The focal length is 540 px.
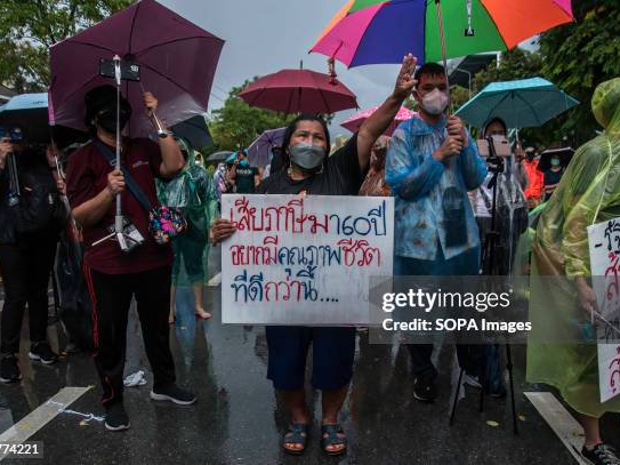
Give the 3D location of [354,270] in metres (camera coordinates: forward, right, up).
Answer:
(2.76, 0.23, -0.19)

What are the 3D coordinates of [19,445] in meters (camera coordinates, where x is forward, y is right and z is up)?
(3.03, -1.64, -1.20)

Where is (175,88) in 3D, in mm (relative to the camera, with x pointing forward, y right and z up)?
(3306, -831, 887)

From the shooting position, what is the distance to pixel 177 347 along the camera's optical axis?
4683mm

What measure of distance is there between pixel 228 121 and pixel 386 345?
148 ft

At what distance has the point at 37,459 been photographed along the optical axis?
2.89 metres

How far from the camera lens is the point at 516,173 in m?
4.56

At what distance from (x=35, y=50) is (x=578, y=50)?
16.1m

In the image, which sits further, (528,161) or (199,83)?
(528,161)

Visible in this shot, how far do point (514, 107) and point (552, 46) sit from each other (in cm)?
530

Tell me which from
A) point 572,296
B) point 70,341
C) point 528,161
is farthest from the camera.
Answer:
point 528,161

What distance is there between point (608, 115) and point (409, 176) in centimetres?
106

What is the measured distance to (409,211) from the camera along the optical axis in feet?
10.8

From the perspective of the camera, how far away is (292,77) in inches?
265

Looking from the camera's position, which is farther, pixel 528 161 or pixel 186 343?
pixel 528 161

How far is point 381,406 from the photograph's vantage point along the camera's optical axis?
11.6 feet

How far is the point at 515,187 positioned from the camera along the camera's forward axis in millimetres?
4302

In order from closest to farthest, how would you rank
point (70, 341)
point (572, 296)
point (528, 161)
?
point (572, 296) < point (70, 341) < point (528, 161)

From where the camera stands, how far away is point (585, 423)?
2825 millimetres

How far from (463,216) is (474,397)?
127 centimetres

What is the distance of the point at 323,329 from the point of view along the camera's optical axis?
9.15ft

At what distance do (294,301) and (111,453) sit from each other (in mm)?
1343
